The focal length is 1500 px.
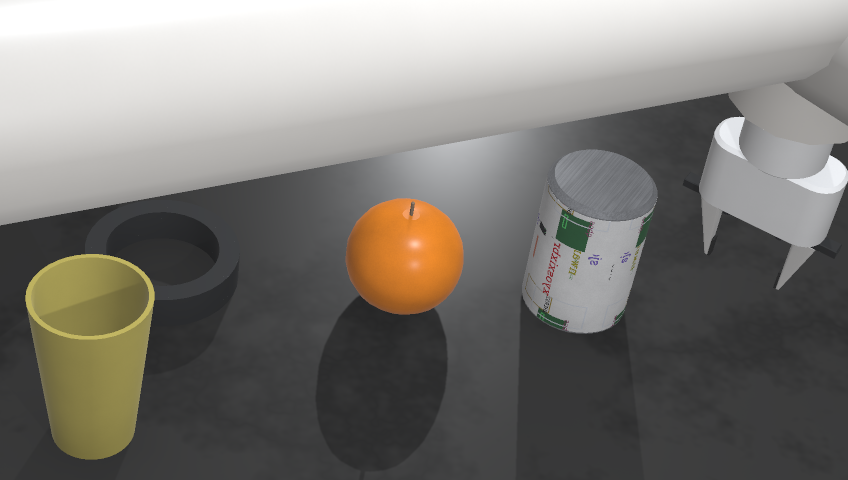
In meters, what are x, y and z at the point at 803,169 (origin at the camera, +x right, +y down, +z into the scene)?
(0.210, -0.039, 0.830)

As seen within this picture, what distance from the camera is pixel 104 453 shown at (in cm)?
89.9

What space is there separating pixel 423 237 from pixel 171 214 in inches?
7.32

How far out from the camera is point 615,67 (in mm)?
593

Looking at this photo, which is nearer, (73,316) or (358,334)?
(73,316)

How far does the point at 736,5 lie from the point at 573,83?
104mm

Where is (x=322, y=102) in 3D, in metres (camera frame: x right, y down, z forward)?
(-0.033, -0.045, 0.489)

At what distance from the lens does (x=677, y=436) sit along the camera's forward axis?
976 mm

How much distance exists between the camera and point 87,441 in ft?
2.91

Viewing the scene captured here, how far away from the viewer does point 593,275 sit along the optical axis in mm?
999

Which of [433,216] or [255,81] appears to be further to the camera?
[433,216]

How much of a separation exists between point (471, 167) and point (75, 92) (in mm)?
760

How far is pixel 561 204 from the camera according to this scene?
3.207 ft

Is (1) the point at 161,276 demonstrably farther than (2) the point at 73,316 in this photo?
Yes

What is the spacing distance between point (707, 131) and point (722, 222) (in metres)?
0.12

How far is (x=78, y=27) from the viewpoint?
0.42 metres

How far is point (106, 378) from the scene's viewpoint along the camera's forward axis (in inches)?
33.42
